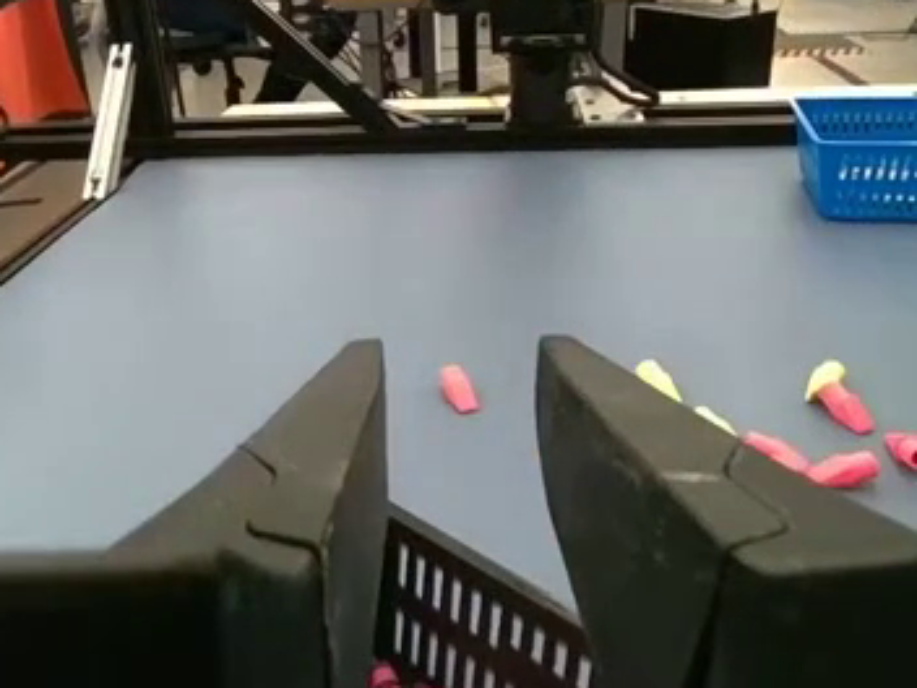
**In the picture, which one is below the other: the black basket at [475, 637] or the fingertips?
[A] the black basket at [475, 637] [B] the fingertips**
A

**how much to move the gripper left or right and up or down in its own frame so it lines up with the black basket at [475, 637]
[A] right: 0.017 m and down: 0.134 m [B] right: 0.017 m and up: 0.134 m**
A

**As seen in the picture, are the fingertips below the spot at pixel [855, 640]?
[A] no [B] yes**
A

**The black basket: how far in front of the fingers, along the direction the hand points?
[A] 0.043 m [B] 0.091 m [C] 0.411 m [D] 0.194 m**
B

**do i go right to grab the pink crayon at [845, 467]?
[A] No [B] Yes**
B

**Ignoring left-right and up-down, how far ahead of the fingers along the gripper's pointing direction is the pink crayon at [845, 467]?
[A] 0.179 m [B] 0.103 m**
A

